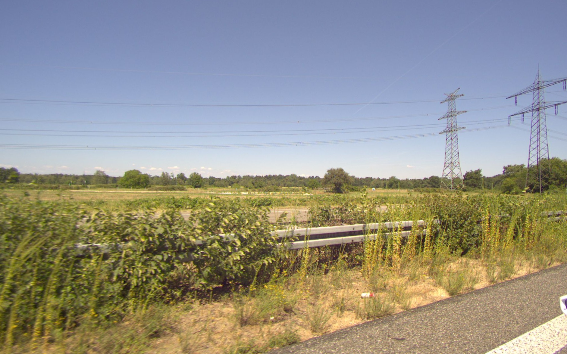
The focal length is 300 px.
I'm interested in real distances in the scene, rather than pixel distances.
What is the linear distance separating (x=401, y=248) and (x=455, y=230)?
131cm

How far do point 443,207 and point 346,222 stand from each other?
108 inches

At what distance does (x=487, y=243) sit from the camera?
6092 mm

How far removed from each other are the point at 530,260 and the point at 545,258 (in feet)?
1.40

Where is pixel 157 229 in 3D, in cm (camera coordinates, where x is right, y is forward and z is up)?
(-144, 340, -58)

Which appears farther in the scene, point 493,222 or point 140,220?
point 493,222

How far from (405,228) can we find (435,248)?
2.40 ft

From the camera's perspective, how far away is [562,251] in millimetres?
6214

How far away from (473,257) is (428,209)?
124 centimetres

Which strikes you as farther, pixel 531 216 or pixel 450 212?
pixel 531 216

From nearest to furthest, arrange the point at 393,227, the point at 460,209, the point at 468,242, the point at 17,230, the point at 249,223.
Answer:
the point at 17,230 < the point at 249,223 < the point at 393,227 < the point at 468,242 < the point at 460,209

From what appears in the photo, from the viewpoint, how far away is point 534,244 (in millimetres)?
6987

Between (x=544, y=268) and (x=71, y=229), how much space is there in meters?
7.14

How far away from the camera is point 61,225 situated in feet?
10.2

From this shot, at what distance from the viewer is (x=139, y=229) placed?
3.53m

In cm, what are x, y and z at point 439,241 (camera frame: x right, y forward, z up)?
(312, 588, -124)

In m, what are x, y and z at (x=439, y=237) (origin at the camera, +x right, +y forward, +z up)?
(3.12, 5.87, -1.17)

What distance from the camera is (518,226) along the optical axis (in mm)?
7034

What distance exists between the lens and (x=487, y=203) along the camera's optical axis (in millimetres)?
6949

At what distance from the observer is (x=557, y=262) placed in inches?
226

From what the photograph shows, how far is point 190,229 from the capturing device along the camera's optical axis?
339 centimetres

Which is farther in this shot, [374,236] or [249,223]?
[374,236]

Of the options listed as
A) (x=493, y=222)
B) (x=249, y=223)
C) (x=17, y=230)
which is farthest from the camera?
(x=493, y=222)
